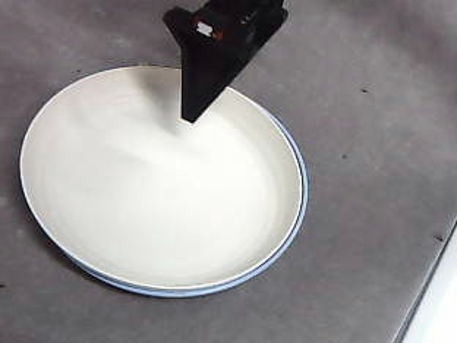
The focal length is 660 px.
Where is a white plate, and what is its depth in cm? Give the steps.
Position in the image: (170, 207)
Opposite edges: (25, 137), (297, 230)
Span in the image = sqrt((297 - 25)**2 + (230 - 137)**2) = 287 px
True span ~ 21.2 cm
Depth = focal length * true span / span in the image = 660 * 21.2 / 287 = 48.8 cm
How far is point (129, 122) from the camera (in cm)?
54.0
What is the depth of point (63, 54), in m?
0.575
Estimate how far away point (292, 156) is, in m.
0.530
